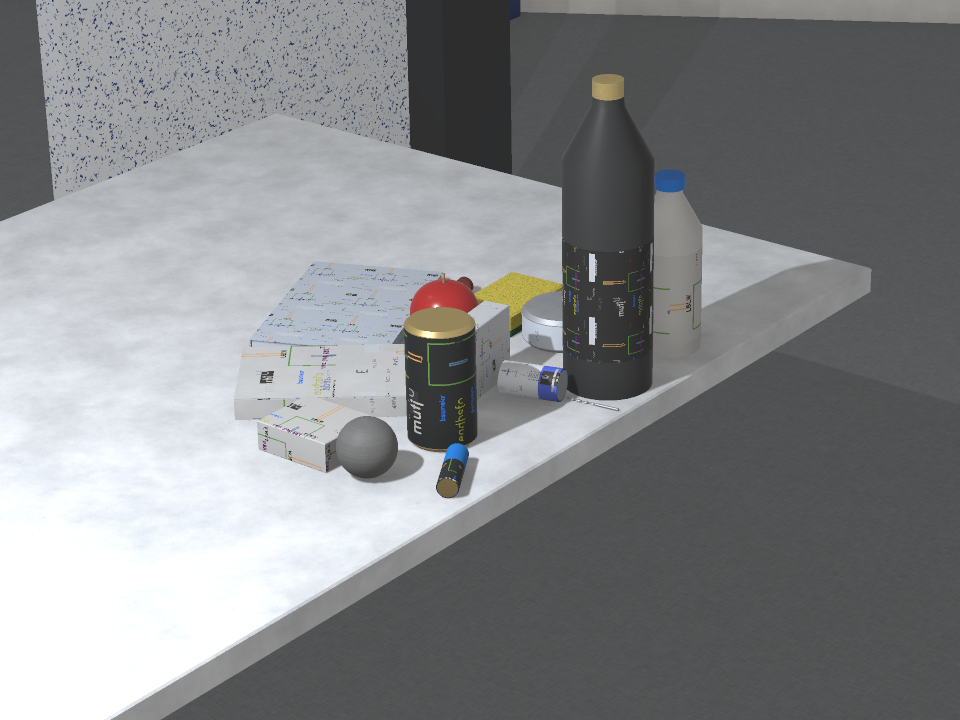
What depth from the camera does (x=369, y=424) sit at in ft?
7.815

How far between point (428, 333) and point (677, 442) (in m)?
1.546

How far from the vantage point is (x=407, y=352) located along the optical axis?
95.54 inches

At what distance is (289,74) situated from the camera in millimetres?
4258

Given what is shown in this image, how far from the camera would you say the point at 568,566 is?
356.6 centimetres

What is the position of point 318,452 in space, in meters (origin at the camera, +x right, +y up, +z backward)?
(-0.148, -0.085, -2.414)

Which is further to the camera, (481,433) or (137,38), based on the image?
(137,38)

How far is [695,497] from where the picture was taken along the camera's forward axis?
3.743 meters

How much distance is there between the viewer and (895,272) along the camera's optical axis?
4483 millimetres

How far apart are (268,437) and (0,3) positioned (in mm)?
3804

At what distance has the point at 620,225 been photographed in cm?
247.4

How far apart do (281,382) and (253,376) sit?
1.26 inches

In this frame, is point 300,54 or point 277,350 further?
point 300,54

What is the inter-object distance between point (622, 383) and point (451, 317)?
0.678 feet

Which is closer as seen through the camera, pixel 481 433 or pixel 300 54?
pixel 481 433

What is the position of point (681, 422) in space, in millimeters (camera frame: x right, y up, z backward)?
(303, -94, -3966)

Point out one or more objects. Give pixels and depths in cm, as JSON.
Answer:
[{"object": "book", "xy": [323, 378], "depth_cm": 255.5}, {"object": "box", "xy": [306, 432], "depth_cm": 242.7}]

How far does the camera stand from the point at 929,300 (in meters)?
4.371
